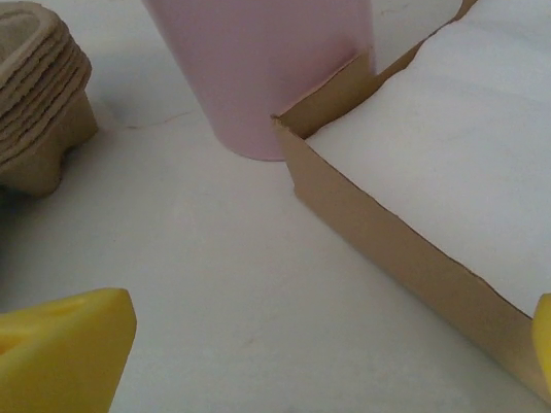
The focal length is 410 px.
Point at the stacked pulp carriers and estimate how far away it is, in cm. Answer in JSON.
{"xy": [36, 104], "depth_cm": 19.3}
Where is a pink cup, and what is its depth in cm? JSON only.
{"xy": [248, 22], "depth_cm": 15.9}
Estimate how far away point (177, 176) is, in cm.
22.0
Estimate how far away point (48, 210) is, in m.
0.22
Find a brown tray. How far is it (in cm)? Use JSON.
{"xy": [401, 238], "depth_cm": 12.7}
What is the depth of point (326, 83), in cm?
17.5
